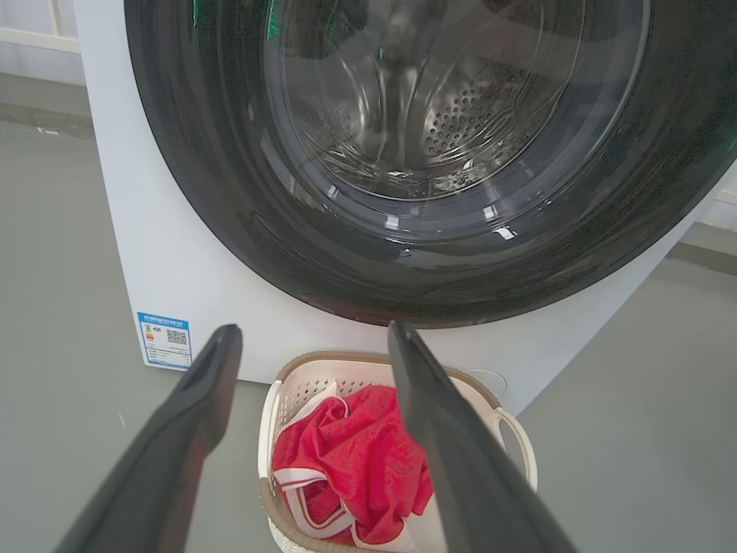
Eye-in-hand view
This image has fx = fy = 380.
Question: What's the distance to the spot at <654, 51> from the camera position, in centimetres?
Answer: Roughly 31.1 centimeters.

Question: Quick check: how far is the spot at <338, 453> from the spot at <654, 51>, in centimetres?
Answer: The distance is about 45.7 centimeters.

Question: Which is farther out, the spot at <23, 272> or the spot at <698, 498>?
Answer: I'd go with the spot at <698, 498>.

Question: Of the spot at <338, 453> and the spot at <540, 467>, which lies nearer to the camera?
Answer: The spot at <338, 453>.

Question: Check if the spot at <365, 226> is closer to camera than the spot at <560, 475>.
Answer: yep

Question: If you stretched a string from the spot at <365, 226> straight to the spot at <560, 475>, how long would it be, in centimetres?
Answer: My estimate is 58.8 centimeters.

